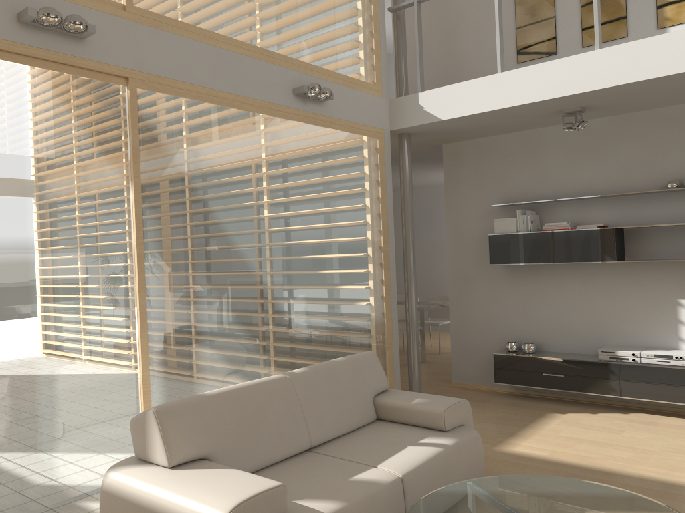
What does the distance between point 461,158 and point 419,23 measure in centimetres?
155

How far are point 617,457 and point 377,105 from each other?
355cm

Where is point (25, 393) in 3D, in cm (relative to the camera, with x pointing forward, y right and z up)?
(309, -165, -71)

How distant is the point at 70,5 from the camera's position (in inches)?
130

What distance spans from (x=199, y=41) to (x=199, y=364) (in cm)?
216

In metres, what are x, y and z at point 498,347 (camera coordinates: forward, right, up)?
(6.27, 1.65, -0.97)

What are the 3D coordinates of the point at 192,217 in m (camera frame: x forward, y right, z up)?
(3.92, -0.99, 0.26)

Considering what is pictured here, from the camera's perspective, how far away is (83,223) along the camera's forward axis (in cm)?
336

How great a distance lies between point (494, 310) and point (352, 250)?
1.96 m

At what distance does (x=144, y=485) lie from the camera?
8.60 feet

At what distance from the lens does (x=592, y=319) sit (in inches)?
223

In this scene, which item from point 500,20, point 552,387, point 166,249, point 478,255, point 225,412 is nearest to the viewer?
point 225,412

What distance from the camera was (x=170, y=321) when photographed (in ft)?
12.3

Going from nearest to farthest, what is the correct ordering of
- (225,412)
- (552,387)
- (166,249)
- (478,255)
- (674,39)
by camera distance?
(225,412)
(166,249)
(674,39)
(552,387)
(478,255)

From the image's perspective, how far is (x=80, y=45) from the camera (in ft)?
11.0

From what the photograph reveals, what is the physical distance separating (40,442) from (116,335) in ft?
2.25

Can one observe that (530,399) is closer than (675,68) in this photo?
No

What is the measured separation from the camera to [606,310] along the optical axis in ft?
18.3

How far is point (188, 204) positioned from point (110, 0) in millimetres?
1292

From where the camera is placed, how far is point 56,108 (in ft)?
10.7

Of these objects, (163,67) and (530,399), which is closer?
(163,67)

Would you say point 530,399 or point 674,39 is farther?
point 530,399

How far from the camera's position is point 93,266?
3.40m
